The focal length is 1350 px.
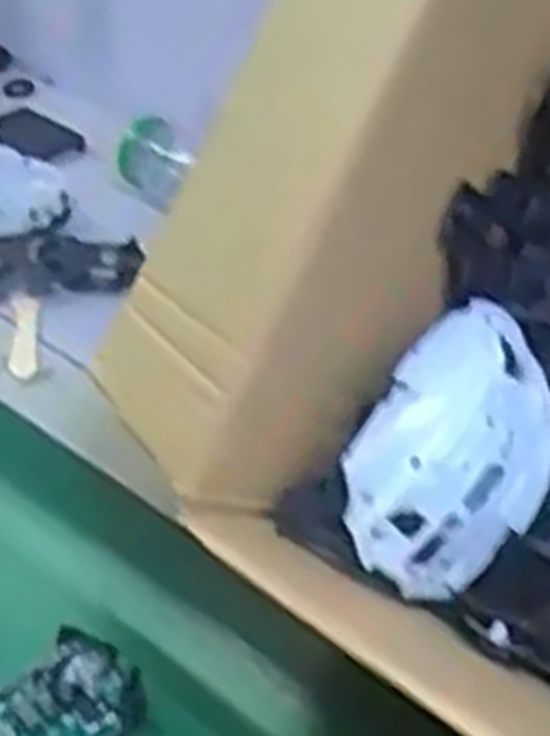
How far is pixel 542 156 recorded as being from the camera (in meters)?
0.592

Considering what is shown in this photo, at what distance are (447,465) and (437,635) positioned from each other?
0.219 feet

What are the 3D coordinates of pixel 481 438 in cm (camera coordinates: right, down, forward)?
(7.6, 2.5, 50.0)

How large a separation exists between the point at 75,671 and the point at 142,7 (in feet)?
1.737

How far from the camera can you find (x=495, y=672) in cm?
50.6

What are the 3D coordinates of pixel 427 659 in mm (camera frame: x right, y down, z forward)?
(55, 105, 502)

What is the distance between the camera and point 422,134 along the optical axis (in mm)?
517

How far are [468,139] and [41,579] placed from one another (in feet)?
1.167

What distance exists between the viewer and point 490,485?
505mm

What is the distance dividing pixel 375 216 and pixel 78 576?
0.312 m

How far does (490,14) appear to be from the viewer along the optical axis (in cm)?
51.8

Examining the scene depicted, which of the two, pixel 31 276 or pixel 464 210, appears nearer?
pixel 464 210

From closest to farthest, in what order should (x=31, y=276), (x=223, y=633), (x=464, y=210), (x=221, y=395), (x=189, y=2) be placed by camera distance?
(x=221, y=395), (x=464, y=210), (x=223, y=633), (x=31, y=276), (x=189, y=2)

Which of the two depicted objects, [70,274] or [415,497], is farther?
[70,274]

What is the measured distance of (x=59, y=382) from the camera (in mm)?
764

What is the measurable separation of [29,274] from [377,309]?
0.350 meters

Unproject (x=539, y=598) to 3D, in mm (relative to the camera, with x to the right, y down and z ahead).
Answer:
(99, 85, 517)

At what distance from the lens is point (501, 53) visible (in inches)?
21.11

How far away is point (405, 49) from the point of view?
48.4 centimetres

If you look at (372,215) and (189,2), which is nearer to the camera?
(372,215)

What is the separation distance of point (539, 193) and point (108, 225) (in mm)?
362

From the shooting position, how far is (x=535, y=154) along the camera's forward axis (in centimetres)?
59.2

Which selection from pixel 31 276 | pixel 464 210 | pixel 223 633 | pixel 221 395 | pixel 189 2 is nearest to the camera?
pixel 221 395
